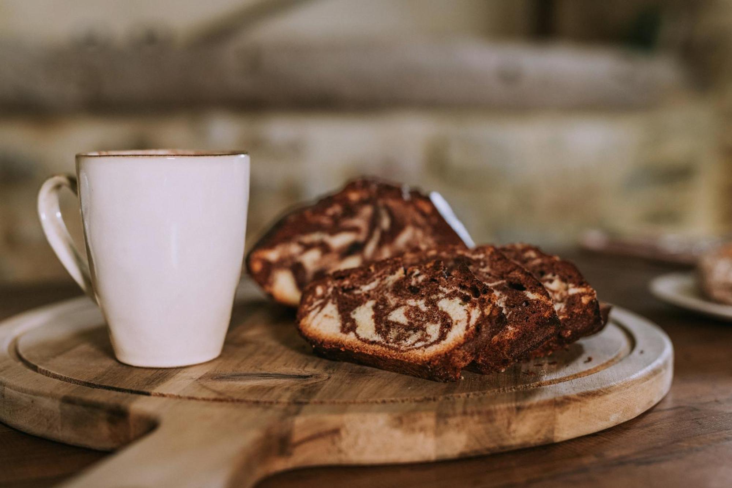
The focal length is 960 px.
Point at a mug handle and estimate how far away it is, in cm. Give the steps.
Location: (61, 231)
Edge pixels: (48, 179), (93, 300)
Apparent size = √((93 − 48)² + (300 − 179)²) = 129 px
Actual size ≈ 6.4 cm
Depth = focal length × actual size / apparent size = 960 × 6.4 / 129 = 47.6 cm
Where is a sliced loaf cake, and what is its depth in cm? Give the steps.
Location: (346, 236)
Edge pixels: (246, 267), (445, 204)
Apparent size = √((445 − 246)² + (267 − 204)²) = 209 px
Actual size ≈ 12.1 cm
Depth = focal length × actual size / apparent size = 960 × 12.1 / 209 = 55.6 cm
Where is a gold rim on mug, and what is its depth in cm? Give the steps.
Location: (159, 153)
Edge pixels: (76, 155), (247, 153)
Apparent size = √((247 − 76)² + (155 − 153)²) = 171 px
Actual size ≈ 8.4 cm
Depth = focal length × actual size / apparent size = 960 × 8.4 / 171 = 47.2 cm
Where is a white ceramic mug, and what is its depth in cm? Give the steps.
Location: (156, 248)
Edge pixels: (131, 151), (186, 365)
Apparent size = √((186 − 131)² + (365 − 151)²) = 221 px
Actual size ≈ 10.2 cm
Depth = focal length × actual size / apparent size = 960 × 10.2 / 221 = 44.3 cm
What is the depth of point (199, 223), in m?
0.444
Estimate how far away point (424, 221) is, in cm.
56.8
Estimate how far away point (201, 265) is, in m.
0.450
